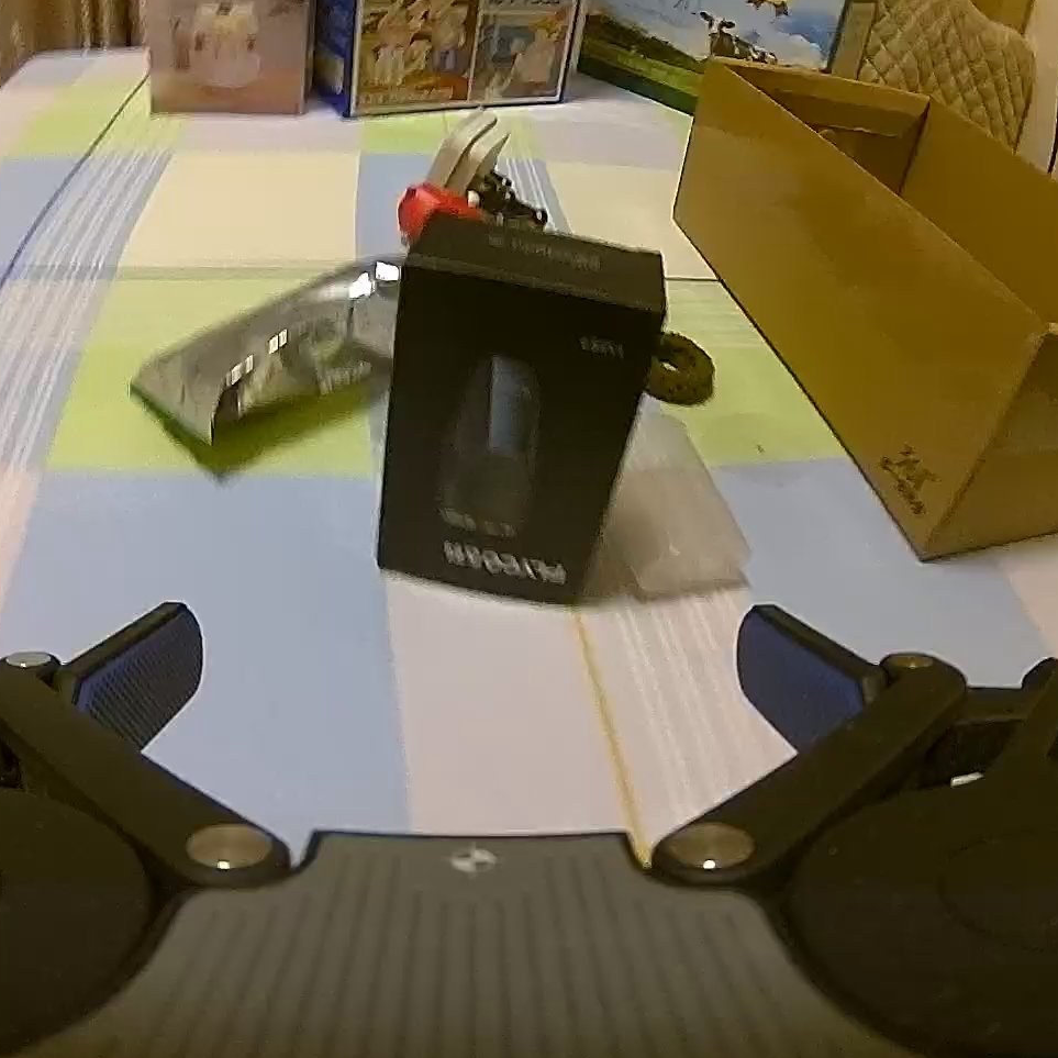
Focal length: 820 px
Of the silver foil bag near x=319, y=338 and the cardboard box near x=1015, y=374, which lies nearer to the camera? Looks like the cardboard box.
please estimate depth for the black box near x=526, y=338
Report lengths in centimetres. 24.8 cm.
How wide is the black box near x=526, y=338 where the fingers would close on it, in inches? 3.1 in wide.
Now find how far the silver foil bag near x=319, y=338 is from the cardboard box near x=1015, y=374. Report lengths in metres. approx 0.301 m
